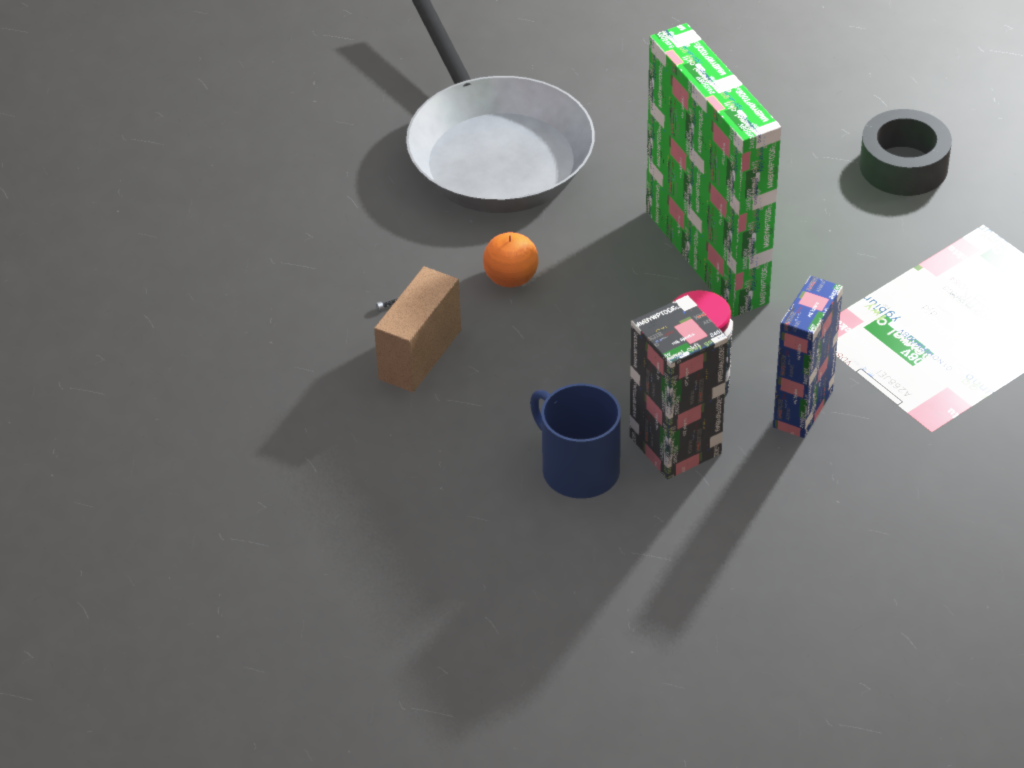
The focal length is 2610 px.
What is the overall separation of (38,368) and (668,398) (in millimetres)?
777

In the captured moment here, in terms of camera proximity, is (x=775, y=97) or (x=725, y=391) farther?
(x=775, y=97)

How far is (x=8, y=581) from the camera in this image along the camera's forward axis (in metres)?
2.88

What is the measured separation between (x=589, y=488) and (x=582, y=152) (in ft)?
1.85

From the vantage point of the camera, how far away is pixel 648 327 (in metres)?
2.87

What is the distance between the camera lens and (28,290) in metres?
3.21

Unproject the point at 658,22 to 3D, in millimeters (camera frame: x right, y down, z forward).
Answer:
(199, -491, 3543)

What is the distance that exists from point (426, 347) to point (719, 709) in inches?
23.32

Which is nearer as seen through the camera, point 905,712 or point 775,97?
point 905,712

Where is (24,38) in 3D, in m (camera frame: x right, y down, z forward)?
(-0.664, -0.470, 3.549)

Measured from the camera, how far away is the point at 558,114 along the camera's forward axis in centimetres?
338.4

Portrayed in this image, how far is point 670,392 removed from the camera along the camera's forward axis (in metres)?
2.86

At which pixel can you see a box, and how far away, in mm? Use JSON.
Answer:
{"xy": [711, 168], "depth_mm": 3050}

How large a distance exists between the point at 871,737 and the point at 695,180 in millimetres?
741

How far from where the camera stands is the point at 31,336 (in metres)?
3.15

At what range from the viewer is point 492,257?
10.347ft

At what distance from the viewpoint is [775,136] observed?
2.96 meters
